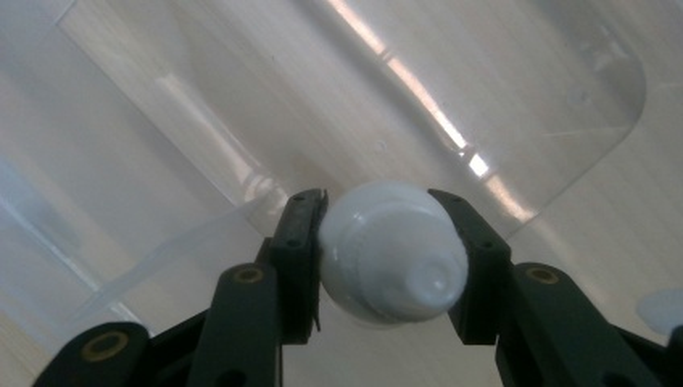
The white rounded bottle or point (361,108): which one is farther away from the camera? Point (361,108).
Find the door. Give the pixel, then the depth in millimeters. Door not visible.
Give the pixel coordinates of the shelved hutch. No shelved hutch in this image.
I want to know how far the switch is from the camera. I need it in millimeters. No switch in this image.
